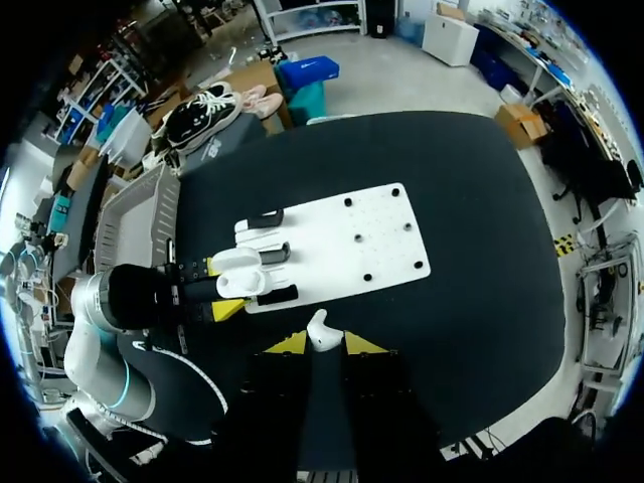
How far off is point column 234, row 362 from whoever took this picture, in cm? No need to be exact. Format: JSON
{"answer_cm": 31}

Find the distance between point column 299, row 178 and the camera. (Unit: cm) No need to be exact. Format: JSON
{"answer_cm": 36}

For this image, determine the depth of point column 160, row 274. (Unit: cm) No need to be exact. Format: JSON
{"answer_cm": 18}

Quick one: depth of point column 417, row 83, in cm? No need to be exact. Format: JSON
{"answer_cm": 133}

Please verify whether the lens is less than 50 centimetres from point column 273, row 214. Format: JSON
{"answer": true}

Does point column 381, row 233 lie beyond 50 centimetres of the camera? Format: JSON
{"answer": false}

